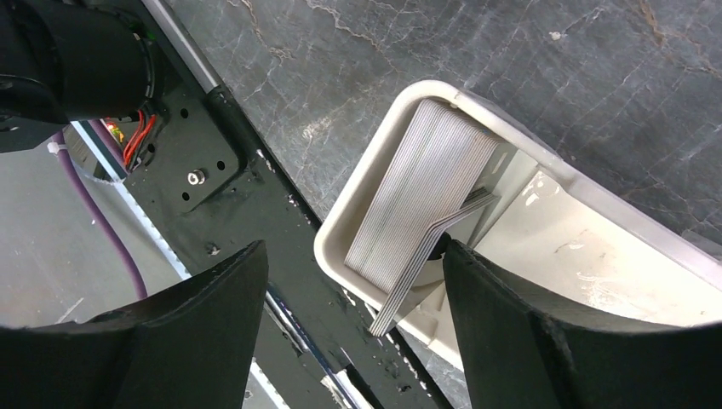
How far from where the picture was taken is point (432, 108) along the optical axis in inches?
5.46

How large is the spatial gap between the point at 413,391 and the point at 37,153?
0.350 metres

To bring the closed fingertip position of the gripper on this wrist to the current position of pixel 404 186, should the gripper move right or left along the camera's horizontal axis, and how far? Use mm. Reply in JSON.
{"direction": "right", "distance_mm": 20}

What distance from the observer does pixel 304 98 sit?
21.6 centimetres

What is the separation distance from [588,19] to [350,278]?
0.159 metres

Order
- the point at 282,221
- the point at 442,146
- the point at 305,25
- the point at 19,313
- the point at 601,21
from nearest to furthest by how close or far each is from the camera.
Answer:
the point at 442,146
the point at 601,21
the point at 305,25
the point at 282,221
the point at 19,313

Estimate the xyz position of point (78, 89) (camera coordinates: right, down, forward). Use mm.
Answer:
(-144, -60, 187)

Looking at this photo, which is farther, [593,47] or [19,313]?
[19,313]

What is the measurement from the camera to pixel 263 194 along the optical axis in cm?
24.4

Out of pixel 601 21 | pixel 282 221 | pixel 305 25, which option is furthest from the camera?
pixel 282 221

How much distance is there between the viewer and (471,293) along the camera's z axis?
0.113 meters

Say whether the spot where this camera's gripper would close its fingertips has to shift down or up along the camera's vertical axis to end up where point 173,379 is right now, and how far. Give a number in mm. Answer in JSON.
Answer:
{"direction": "down", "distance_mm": 18}

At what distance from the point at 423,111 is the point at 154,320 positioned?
4.36 inches

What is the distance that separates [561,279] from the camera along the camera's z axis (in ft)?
0.643

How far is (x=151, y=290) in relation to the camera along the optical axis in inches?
11.99

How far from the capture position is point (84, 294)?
33.3cm

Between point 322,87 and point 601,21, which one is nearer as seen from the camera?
point 601,21

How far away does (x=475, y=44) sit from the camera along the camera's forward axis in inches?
7.08

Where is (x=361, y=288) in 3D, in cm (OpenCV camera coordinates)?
(0.1, 3.8, 16.9)

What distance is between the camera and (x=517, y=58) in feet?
0.578

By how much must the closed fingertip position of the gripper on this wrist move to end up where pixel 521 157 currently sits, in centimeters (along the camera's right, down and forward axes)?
(8.3, -4.1, 3.4)

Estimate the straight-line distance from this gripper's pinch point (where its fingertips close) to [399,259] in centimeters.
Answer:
2.2

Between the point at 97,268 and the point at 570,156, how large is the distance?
0.367 m

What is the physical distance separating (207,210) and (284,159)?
75mm

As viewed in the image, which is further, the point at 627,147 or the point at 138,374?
the point at 627,147

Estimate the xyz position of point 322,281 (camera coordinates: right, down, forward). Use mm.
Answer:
(-25, 52, 250)

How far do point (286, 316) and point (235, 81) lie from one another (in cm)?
16.4
